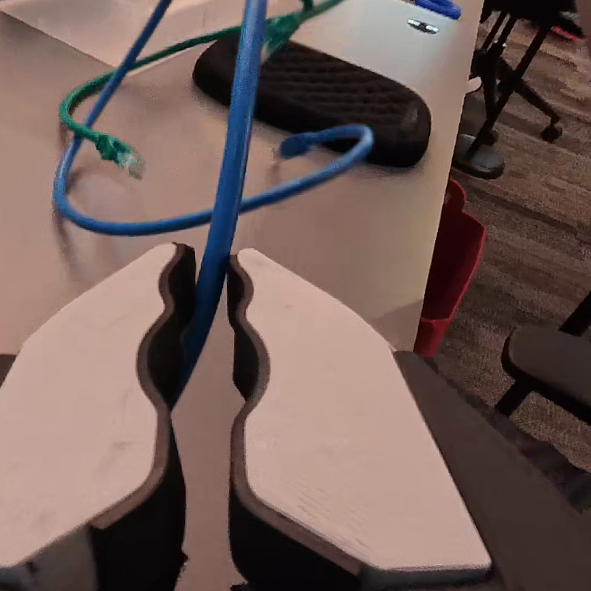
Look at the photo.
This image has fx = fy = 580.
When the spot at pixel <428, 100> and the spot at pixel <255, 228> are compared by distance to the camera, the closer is the spot at pixel <255, 228>.
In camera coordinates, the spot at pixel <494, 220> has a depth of 192.7 cm.
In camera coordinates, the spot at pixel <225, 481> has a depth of 21.5 cm.
